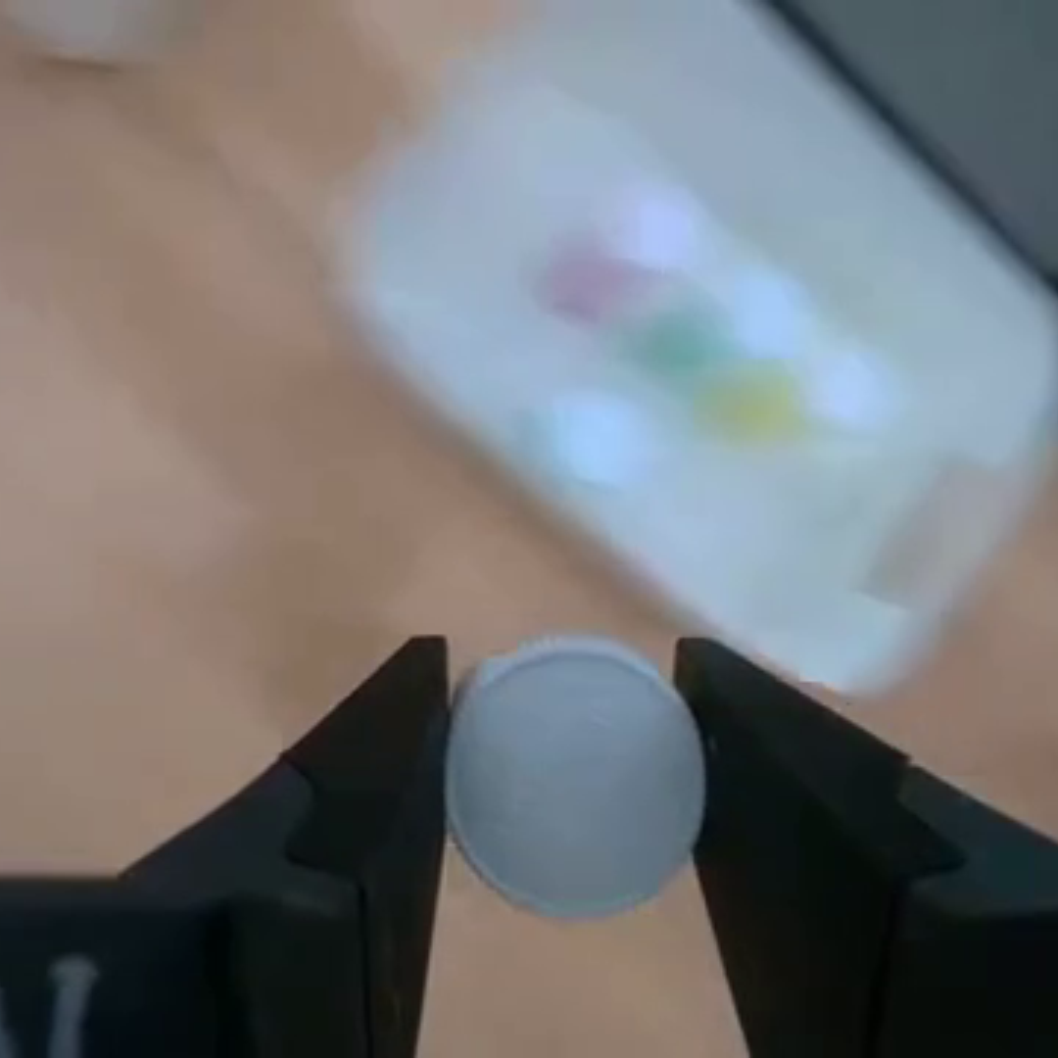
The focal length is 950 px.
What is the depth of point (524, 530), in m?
0.326
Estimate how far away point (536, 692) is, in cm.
9.5
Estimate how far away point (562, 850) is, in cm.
9.2
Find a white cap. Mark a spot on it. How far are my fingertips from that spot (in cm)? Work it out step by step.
Where the fingertips would meet: pixel (570, 694), depth ≈ 10.9 cm
White cap: pixel (574, 777), depth ≈ 9.3 cm
Ahead = object depth − fingertip depth = 9.3 − 10.9 = -1.6 cm
Right of the fingertips ≈ -0.1 cm
Down from the fingertips ≈ 0.5 cm
Total distance = √(ahead² + right² + down²) = √((-1.6)² + (-0.1)² + 0.5²) = 1.7 cm
